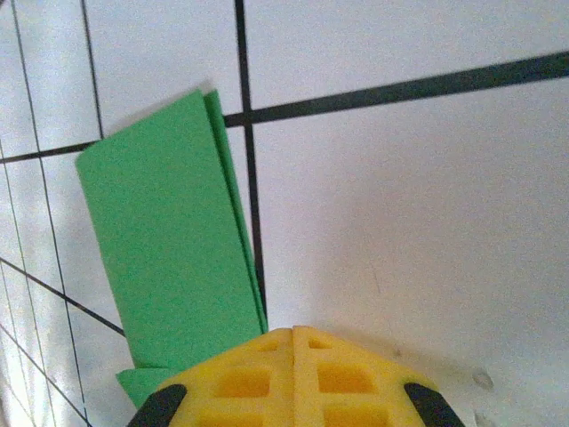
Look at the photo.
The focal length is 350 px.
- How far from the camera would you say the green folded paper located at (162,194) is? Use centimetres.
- 13.8 cm
